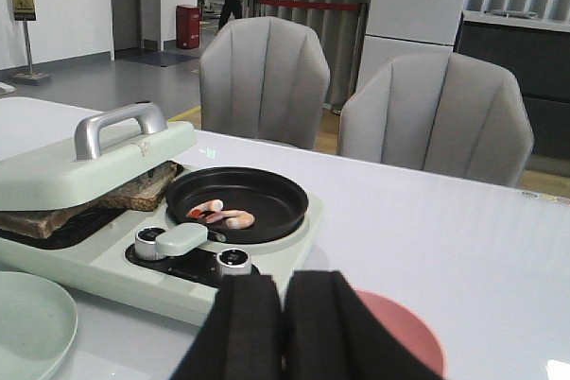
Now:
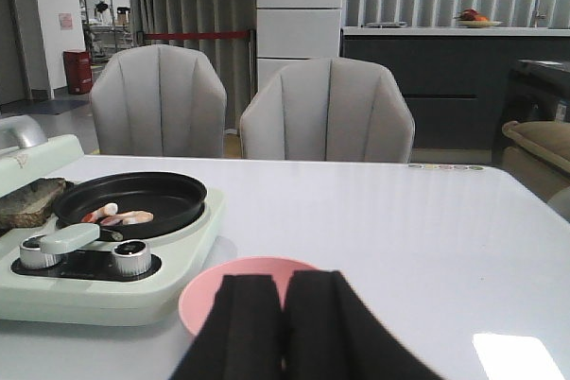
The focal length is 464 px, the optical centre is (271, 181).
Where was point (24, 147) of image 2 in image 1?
[146, 134]
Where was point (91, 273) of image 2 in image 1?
[195, 275]
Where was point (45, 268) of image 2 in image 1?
[155, 261]
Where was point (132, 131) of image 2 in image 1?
[233, 102]
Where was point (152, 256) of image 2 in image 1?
[252, 267]
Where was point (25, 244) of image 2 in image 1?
[140, 235]
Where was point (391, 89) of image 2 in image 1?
[513, 97]
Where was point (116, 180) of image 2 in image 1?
[223, 172]
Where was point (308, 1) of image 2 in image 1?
out of view
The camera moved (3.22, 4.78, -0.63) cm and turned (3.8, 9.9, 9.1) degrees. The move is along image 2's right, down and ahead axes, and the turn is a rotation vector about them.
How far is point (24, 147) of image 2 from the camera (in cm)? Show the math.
In image 1: (146, 134)
Lens distortion: small
Corrected for the turn = (146, 134) rotated by (-3.8, -9.9, -9.1) degrees = (52, 191)
Disparity in y = 191 − 147 = 44 px
Pixels from centre = 191 − 181 = 10 px
Depth = (focal length × move down − pixels from centre × move ahead) / disparity = (464 × 4.78 − 10 × (-0.63)) / 44 = (2217.92 − (-6.3)) / 44 = 2224.22 / 44 = 50.6 cm
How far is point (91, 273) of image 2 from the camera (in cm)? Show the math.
In image 1: (195, 275)
Lens distortion: small
Corrected for the turn = (195, 275) rotated by (-3.8, -9.9, -9.1) degrees = (127, 330)
Disparity in y = 330 − 273 = 57 px
Pixels from centre = 330 − 181 = 149 px
Depth = (focal length × move down − pixels from centre × move ahead) / disparity = (464 × 4.78 − 149 × (-0.63)) / 57 = (2217.92 − (-93.87)) / 57 = 2311.79 / 57 = 40.6 cm
